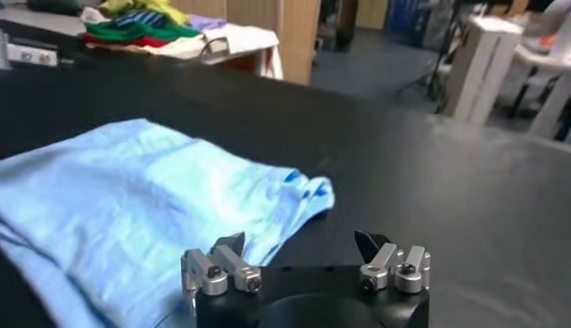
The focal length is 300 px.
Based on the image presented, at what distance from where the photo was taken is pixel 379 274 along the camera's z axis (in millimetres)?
149

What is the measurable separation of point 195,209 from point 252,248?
2.24 inches

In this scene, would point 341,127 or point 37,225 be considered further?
point 341,127

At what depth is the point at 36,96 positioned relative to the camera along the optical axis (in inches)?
19.59

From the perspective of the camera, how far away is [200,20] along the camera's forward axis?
1178 mm

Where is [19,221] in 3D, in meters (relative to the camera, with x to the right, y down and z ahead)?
(-0.200, 0.040, 0.217)

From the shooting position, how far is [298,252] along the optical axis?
0.251 meters

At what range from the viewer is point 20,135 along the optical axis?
0.385 meters

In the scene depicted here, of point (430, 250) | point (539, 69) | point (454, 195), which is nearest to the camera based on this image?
point (430, 250)

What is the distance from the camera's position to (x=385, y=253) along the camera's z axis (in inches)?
6.87

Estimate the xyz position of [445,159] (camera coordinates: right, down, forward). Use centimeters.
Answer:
(21.5, -1.3, 39.8)

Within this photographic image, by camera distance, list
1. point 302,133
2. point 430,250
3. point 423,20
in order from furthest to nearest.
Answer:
point 423,20 → point 302,133 → point 430,250

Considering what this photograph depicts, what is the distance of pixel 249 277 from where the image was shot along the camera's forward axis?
147mm

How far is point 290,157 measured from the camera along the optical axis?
1.244ft

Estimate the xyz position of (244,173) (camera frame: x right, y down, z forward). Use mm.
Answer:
(-43, 5, 299)

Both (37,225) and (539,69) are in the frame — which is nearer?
(37,225)

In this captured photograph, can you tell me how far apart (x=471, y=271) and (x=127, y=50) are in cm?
89.9

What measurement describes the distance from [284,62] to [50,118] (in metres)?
2.273

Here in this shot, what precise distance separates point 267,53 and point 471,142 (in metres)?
1.002

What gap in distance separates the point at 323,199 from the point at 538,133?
4.514 ft

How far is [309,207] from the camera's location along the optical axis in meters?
0.276

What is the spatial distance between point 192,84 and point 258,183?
15.30 inches

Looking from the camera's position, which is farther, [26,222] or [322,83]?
[322,83]
